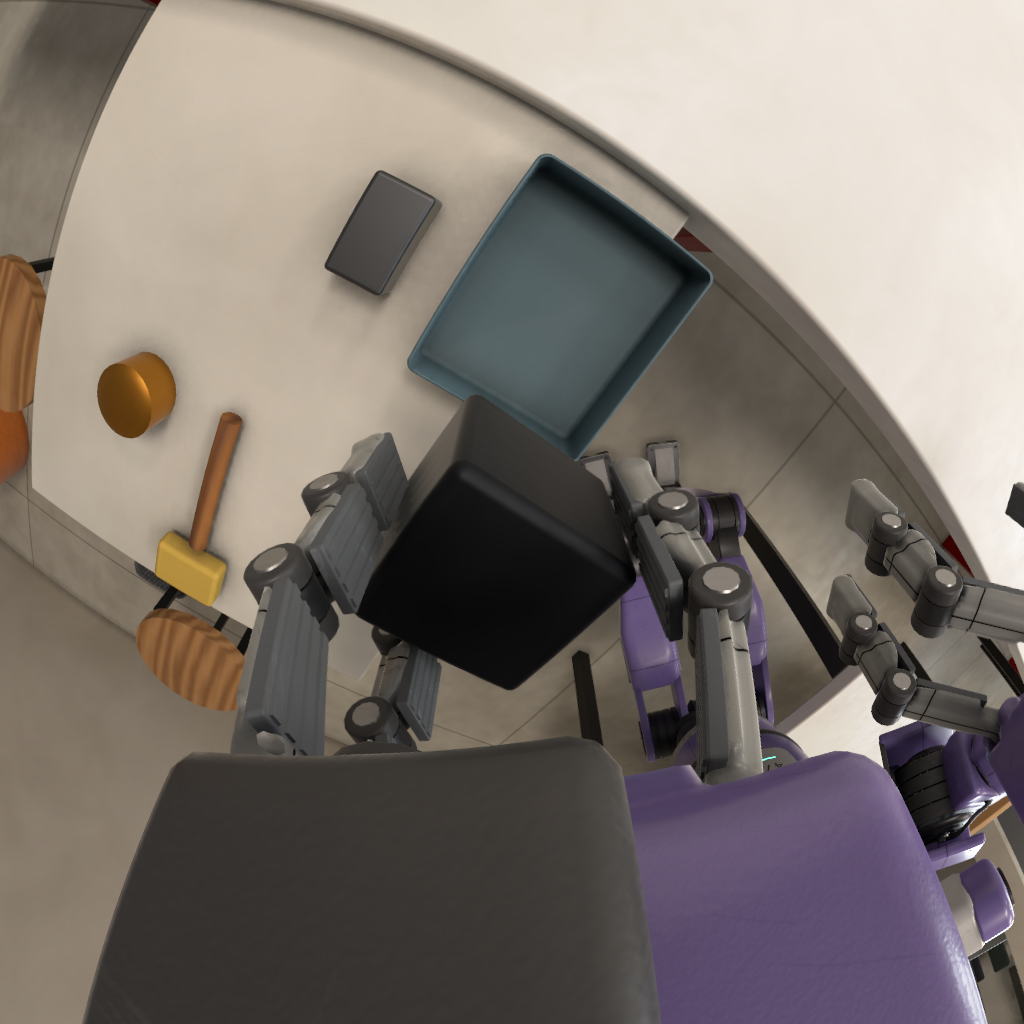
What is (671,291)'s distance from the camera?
1.379 ft

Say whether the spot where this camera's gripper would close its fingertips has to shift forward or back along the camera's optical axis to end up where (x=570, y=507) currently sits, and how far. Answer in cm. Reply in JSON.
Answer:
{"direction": "back", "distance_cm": 2.2}

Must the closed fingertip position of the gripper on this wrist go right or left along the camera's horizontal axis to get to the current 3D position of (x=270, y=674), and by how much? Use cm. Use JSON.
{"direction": "left", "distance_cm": 4.0}

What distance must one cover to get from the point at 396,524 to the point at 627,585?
0.067m

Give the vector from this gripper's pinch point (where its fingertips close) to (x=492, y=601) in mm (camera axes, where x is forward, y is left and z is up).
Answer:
(-24, 7, -16)

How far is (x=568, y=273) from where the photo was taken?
415mm

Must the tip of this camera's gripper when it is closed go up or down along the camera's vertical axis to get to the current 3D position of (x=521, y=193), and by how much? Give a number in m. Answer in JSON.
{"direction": "up", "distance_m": 0.292}

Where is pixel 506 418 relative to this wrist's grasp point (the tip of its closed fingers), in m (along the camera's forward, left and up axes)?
(0.002, 0.004, 0.038)

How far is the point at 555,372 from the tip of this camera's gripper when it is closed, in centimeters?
34.4

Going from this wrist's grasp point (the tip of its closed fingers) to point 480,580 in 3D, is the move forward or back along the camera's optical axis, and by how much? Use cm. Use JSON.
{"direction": "back", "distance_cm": 2.8}

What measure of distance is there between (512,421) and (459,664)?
79mm

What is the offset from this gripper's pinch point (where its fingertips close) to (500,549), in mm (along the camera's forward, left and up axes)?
(-33, 5, -2)

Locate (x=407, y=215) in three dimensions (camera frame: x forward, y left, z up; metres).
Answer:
(0.346, 0.086, 0.244)

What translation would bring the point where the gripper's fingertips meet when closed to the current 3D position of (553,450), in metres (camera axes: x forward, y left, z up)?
(0.009, -0.012, 0.028)

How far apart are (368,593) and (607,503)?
0.262 feet

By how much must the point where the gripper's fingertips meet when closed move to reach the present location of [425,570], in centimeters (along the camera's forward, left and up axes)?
(-3.0, 2.4, -0.7)

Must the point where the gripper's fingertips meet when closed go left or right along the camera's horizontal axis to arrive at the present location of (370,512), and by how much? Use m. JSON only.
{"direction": "left", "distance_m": 0.039}

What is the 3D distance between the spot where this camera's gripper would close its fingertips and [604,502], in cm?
3.0

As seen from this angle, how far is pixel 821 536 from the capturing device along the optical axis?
153.3 cm

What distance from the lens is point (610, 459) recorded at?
136.2 centimetres
